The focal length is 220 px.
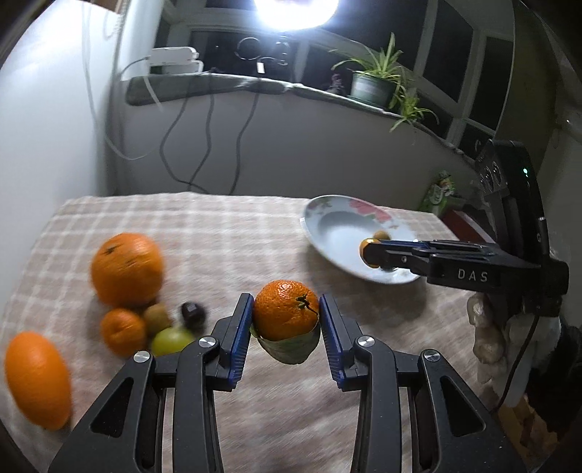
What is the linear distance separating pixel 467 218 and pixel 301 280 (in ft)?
3.16

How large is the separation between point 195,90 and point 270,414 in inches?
23.17

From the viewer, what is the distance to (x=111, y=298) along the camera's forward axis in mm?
131

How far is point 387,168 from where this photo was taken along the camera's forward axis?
2.311ft

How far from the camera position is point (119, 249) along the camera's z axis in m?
0.14

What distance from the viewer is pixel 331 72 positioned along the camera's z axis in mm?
1024

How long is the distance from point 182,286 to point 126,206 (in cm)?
17.6

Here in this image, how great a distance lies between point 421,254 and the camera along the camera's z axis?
5.39 inches

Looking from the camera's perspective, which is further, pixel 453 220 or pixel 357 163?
pixel 453 220

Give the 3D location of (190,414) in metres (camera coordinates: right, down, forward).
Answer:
(-0.026, 0.046, 0.042)

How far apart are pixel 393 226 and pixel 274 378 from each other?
10.73 inches

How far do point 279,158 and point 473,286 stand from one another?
0.58 meters

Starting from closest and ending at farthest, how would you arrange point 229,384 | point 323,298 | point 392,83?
point 229,384 → point 323,298 → point 392,83

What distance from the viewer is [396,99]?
48.5 centimetres

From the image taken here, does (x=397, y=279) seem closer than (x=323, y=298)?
No

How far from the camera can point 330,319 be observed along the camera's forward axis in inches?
3.71

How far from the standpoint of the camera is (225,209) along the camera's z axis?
30.3 centimetres

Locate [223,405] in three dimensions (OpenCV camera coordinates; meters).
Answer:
(-0.044, 0.113, 0.120)

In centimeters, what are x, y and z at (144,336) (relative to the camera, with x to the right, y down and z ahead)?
(-10.8, 7.2, 13.4)

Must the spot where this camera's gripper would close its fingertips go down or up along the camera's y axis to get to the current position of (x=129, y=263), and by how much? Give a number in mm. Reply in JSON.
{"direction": "up", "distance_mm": 19}

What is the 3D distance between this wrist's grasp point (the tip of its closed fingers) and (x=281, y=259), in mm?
122

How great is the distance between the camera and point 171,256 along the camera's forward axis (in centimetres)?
21.6

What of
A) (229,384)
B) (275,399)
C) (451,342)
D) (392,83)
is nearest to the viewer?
(229,384)

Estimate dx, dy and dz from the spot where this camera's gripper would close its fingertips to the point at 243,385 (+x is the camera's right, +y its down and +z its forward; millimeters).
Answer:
(-31, 69, 5)

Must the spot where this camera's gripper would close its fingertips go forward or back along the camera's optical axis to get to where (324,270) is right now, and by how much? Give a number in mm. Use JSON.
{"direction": "forward", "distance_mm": 121}

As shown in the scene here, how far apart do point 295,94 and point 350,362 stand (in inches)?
23.23

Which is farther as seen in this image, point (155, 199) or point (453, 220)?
point (453, 220)
